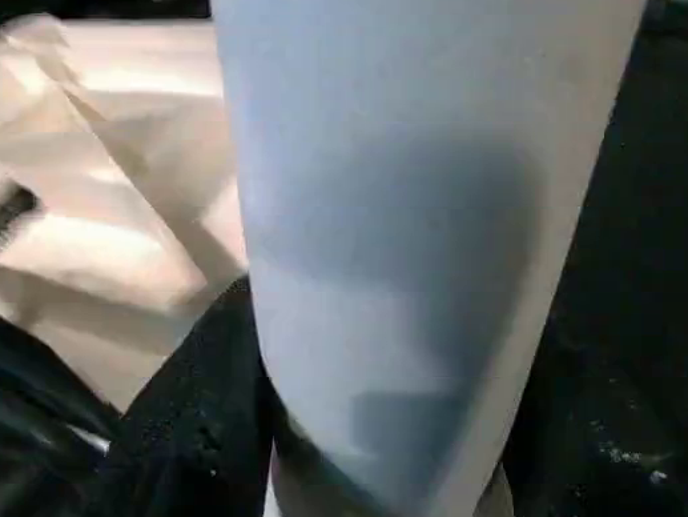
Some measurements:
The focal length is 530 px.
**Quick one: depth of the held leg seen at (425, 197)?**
The z-distance from the camera to the held leg seen at (425, 197) is 4.9 cm.

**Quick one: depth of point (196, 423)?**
The z-distance from the camera to point (196, 423) is 6.0 cm.

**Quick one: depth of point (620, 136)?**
The z-distance from the camera to point (620, 136) is 27.7 cm.

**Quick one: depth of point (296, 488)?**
The z-distance from the camera to point (296, 488) is 8.0 cm.

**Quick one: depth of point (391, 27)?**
The z-distance from the camera to point (391, 27) is 4.1 cm.

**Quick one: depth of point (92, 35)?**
The z-distance from the camera to point (92, 35) is 41.3 cm.

